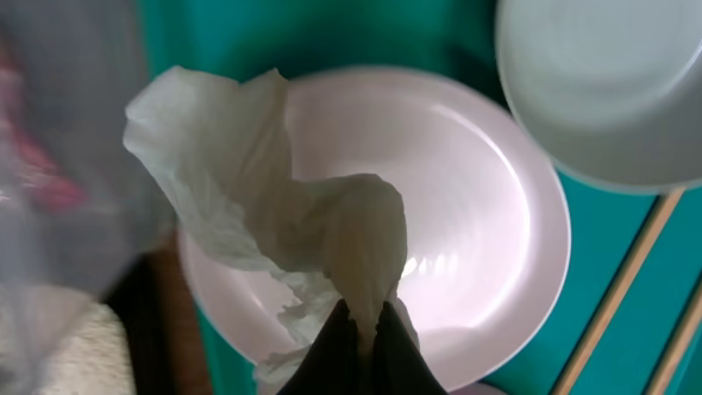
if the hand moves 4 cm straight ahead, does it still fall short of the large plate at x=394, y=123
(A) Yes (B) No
(A)
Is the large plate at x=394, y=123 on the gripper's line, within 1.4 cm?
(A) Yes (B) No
(B)
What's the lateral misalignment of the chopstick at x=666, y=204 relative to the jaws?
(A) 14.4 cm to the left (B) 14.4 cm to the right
(B)
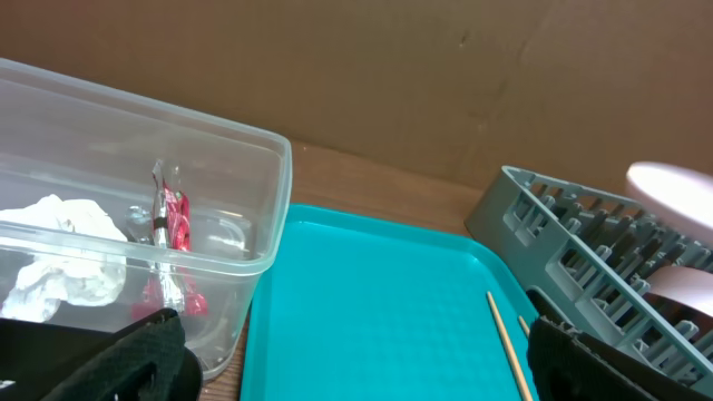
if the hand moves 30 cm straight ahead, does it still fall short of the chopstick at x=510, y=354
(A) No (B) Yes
(A)
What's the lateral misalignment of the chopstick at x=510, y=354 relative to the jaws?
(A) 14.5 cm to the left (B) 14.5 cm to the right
(B)
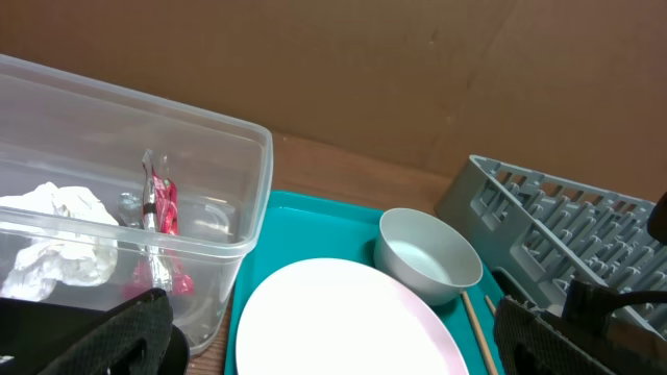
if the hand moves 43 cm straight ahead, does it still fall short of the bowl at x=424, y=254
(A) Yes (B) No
(B)
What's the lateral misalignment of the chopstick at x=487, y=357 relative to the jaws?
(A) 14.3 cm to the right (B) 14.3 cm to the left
(A)
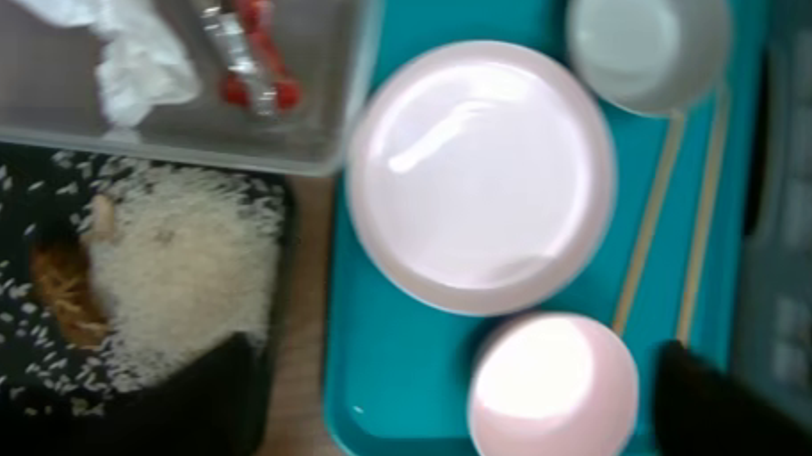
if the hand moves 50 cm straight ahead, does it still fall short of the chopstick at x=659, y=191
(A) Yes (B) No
(B)
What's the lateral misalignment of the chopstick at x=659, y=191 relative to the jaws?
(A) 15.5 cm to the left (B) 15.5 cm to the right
(B)
